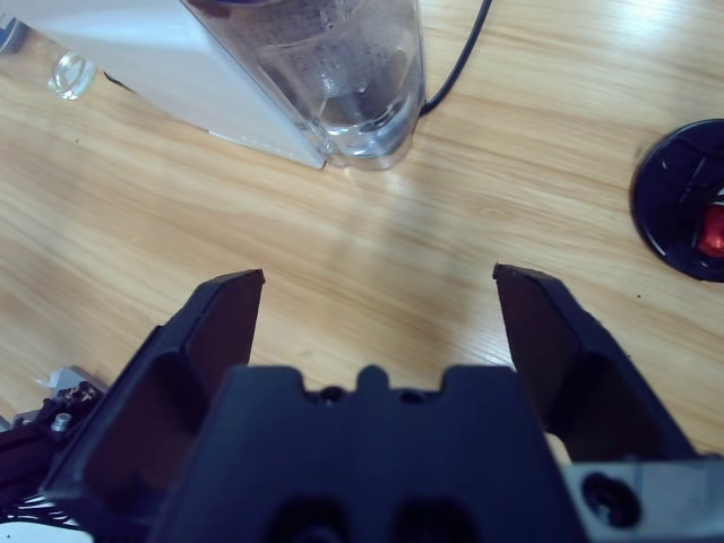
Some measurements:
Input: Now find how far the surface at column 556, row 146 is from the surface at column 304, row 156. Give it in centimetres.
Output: 18.9 cm
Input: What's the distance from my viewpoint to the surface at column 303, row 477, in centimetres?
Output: 4.3 cm
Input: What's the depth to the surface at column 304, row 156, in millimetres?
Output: 267 mm
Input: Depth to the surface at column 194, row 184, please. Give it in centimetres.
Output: 31.7 cm
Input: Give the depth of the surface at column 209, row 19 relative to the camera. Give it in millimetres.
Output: 135 mm
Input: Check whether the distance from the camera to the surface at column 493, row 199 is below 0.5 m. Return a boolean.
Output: True
